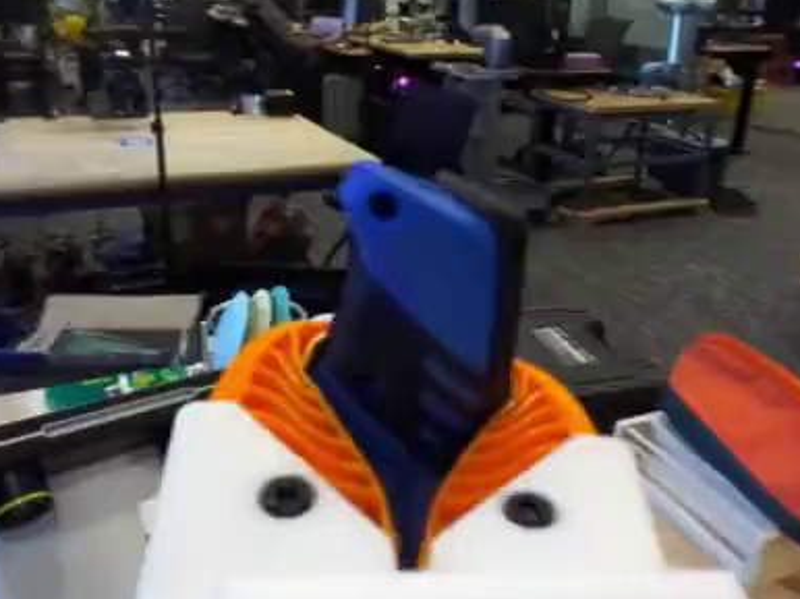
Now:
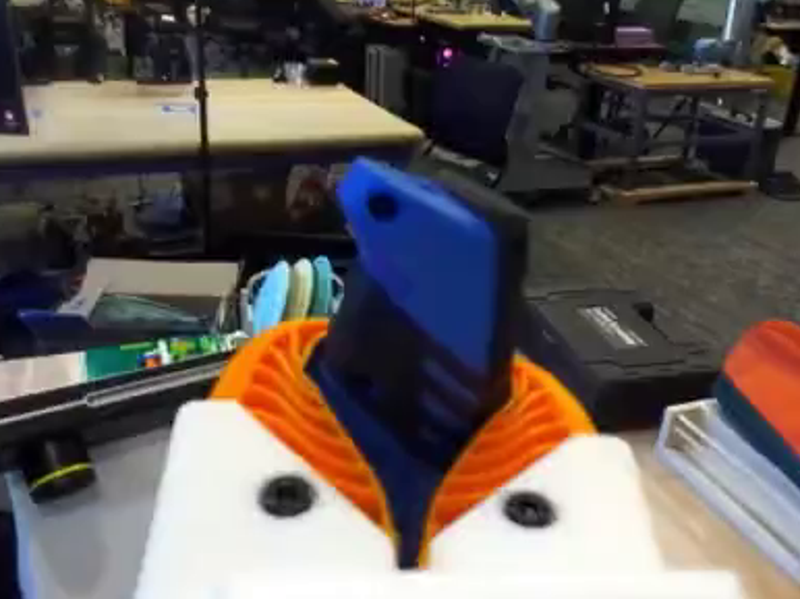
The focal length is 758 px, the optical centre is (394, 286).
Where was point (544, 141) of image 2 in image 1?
[501, 165]
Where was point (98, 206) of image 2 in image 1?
[56, 241]
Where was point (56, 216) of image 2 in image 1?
[14, 253]
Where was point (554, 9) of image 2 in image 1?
[505, 37]
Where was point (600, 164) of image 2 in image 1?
[556, 186]
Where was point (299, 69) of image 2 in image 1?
[256, 100]
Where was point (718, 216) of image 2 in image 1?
[671, 234]
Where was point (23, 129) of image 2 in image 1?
out of view
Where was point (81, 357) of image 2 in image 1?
[41, 393]
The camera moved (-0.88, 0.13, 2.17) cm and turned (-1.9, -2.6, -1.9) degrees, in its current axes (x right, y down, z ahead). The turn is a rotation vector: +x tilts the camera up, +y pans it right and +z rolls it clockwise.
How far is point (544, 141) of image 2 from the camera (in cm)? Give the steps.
Same point in image 1: (501, 165)
Lens distortion: small
With the camera's turn undone = (501, 165) rotated by (1.9, 2.6, 1.9) degrees = (542, 142)
Shift in x = 542 - 544 = -2 px, too small to triangulate
Depth by eye: about 495.2 cm
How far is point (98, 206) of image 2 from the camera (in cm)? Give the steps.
Same point in image 1: (56, 241)
Lens distortion: small
With the camera's turn undone = (56, 241) rotated by (1.9, 2.6, 1.9) degrees = (98, 206)
Shift in x = 98 - 98 = 0 px, too small to triangulate
Depth by eye: about 312.9 cm
